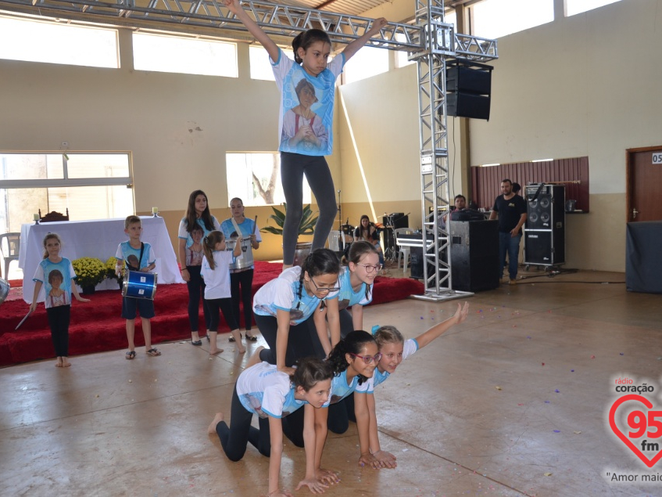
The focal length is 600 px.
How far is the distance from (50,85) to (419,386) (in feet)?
32.5

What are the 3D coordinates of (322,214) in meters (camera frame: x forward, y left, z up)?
(3.67, 0.05, 0.21)

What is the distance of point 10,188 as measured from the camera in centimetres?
1091

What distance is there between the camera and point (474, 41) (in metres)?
8.59

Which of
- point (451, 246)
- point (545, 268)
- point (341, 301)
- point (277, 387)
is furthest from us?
point (545, 268)

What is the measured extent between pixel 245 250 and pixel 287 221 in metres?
2.02

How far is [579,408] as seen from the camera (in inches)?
138

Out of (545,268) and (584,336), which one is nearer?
(584,336)

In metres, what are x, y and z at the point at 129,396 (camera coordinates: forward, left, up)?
(4.20, 1.41, -1.03)

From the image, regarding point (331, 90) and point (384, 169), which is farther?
point (384, 169)

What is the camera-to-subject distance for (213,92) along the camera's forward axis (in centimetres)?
1281

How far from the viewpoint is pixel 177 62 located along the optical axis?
12.5 m

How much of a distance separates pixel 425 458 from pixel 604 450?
2.91 ft

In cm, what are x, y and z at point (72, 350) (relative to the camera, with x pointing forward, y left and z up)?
(564, 241, -95)

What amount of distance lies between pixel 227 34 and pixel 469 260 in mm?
7866

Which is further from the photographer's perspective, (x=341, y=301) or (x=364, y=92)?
(x=364, y=92)

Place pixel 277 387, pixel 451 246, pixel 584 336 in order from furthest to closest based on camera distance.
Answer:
pixel 451 246, pixel 584 336, pixel 277 387

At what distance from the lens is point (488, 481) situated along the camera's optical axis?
2.64 m

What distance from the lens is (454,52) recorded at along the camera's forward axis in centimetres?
783

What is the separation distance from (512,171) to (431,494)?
8.96m

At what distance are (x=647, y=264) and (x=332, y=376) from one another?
6338mm

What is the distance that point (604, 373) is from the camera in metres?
4.15

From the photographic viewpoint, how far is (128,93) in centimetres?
1188
